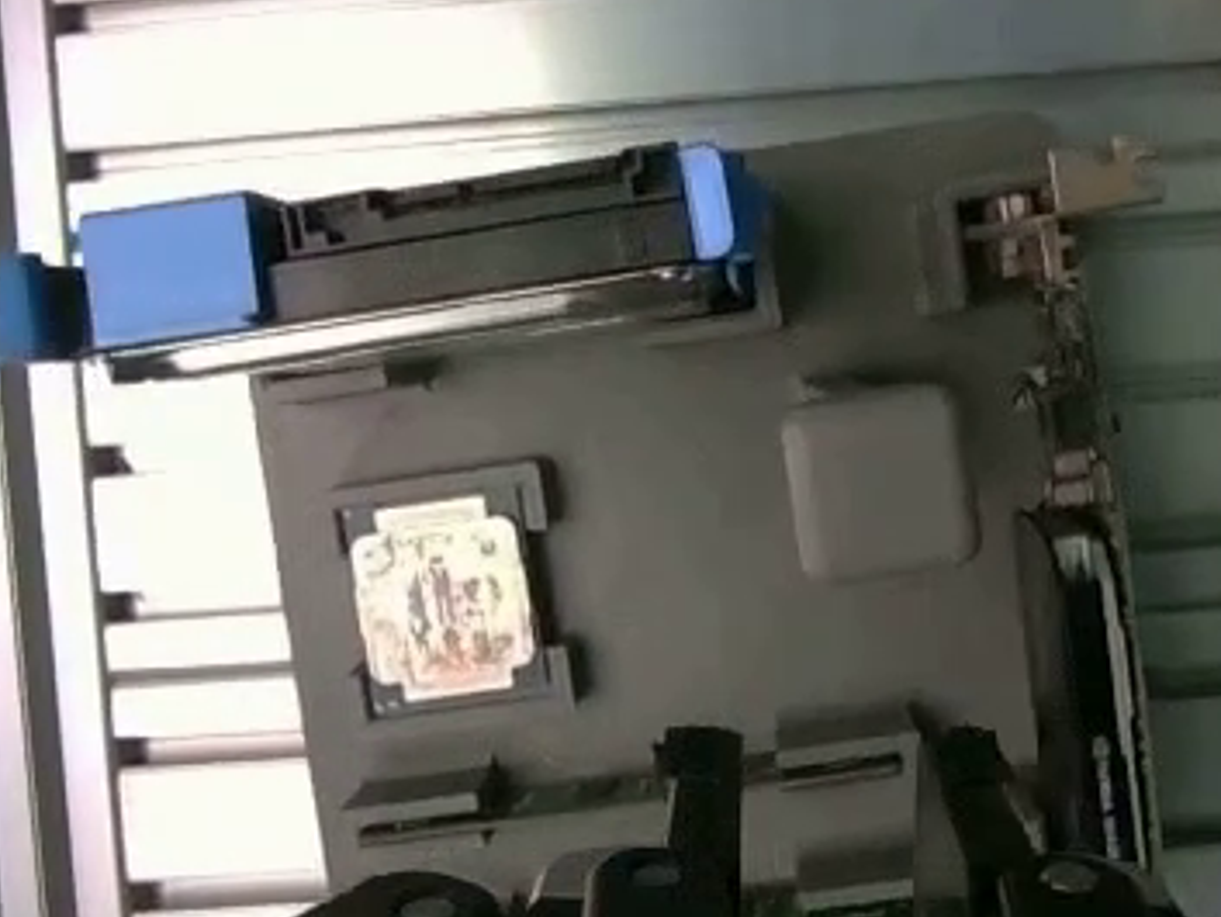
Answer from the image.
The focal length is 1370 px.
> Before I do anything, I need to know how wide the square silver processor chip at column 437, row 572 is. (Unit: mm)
The real width of the square silver processor chip at column 437, row 572 is roughly 44 mm.
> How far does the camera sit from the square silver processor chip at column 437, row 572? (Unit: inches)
From the lens, the square silver processor chip at column 437, row 572 is about 13.5 in away.
